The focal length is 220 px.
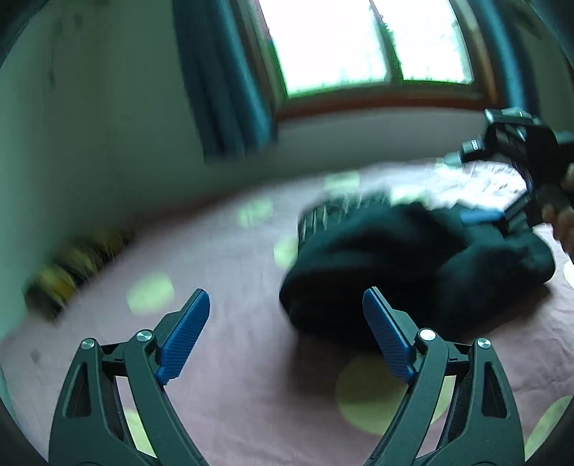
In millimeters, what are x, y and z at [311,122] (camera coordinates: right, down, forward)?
(103, -414, 753)

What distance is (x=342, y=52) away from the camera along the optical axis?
0.697m

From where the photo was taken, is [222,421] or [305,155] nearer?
[222,421]

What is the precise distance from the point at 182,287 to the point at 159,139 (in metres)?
0.852

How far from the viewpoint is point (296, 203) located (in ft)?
1.822

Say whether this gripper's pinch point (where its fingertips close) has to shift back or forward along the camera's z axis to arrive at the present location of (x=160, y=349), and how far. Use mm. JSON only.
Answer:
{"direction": "back", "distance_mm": 64}

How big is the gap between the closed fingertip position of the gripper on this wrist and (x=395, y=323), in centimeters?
6.9

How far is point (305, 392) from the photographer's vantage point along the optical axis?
15.6 centimetres

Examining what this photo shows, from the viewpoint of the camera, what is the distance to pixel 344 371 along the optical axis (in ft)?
0.542

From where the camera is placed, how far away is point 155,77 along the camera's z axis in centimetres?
78.9

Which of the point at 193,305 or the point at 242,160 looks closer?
the point at 193,305

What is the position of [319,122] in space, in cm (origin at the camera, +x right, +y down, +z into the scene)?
(13.4, -41.3, 74.9)

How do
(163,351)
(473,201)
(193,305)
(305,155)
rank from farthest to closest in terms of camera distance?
(305,155) > (473,201) > (193,305) > (163,351)

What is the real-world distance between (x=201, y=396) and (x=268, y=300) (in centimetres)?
14.8

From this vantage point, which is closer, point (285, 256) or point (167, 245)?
point (285, 256)

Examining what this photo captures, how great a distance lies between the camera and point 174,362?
2.72 inches

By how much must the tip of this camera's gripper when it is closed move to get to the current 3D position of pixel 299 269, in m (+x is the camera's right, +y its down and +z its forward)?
(0.012, -0.008, 0.036)

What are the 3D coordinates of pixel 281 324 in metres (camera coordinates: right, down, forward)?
(-0.002, 0.101, 0.237)

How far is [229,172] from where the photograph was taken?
0.881 m

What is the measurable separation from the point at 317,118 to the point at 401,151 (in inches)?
13.82

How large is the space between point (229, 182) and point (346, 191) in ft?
1.756

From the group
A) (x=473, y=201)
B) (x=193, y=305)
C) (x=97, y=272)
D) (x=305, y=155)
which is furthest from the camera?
(x=305, y=155)

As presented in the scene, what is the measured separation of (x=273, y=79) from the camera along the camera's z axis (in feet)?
2.452

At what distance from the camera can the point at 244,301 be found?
0.288m

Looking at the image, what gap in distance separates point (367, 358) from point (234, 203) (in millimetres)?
597

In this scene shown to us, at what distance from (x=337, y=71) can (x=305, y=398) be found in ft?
3.405

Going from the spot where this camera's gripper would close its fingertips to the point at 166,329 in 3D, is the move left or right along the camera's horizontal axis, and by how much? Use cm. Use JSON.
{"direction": "left", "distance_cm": 4.7}
